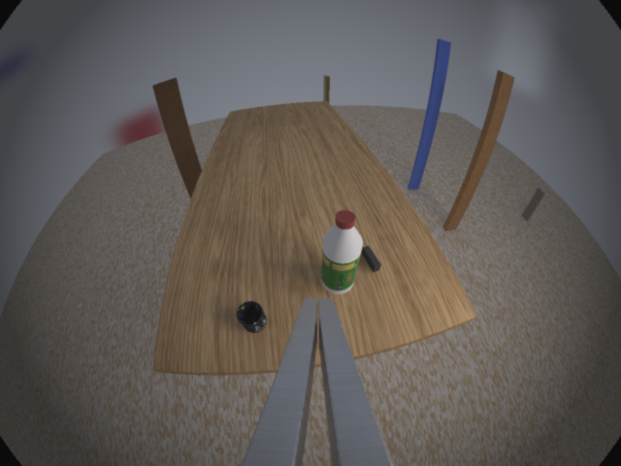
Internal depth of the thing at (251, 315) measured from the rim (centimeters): 3.6
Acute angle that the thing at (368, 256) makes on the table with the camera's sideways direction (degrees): 70
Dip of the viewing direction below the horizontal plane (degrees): 47
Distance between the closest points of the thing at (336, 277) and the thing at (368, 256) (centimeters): 4.6
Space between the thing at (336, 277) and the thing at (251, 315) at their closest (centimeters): 13.0
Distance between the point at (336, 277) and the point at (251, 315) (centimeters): 17.8
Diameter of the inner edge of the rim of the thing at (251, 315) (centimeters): 4.4
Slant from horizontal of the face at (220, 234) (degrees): 0
